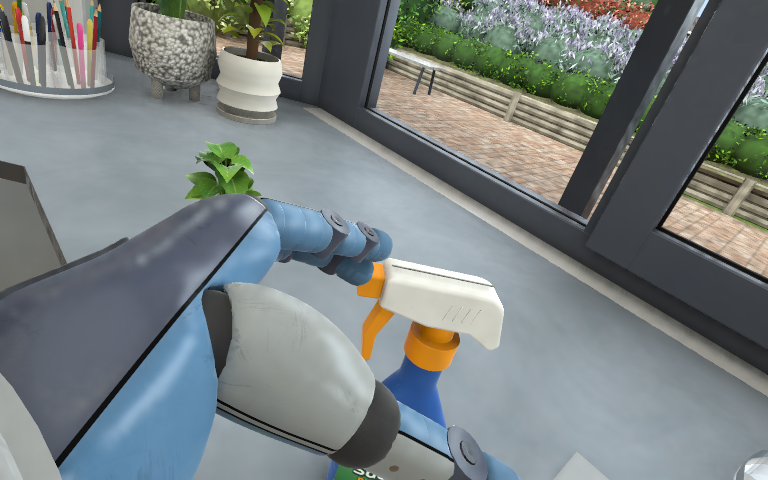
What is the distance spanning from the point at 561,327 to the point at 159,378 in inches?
26.15

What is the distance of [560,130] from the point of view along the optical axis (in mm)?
6278

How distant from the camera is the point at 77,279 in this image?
6.5cm

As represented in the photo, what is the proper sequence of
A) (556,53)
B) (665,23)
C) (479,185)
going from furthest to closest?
1. (556,53)
2. (665,23)
3. (479,185)

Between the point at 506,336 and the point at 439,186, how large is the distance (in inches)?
19.79

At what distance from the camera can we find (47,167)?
0.68m

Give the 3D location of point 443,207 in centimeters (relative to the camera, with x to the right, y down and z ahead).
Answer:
(12.7, -6.9, 92.3)

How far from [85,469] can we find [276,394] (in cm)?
3.1

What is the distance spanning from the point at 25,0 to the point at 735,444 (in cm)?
182.0

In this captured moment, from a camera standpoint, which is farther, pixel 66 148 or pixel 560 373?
pixel 66 148

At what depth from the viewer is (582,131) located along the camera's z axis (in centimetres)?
607.9

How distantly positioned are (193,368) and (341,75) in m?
1.28

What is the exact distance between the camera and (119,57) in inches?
51.08

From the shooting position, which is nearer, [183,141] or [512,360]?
[512,360]

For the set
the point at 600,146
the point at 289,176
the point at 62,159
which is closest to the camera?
the point at 62,159

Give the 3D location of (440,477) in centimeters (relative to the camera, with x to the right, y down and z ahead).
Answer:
(1.3, 5.4, 9.8)

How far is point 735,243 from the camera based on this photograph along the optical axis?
4.24 metres

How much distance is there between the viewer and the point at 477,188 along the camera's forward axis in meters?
0.98

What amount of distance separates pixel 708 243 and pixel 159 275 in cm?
500.7

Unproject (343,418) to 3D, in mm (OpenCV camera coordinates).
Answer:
(-8, 35, 84)

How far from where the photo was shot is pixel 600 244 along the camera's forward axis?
2.578 ft

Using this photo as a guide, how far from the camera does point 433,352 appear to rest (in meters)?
0.27

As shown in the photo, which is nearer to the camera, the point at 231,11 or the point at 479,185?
the point at 479,185
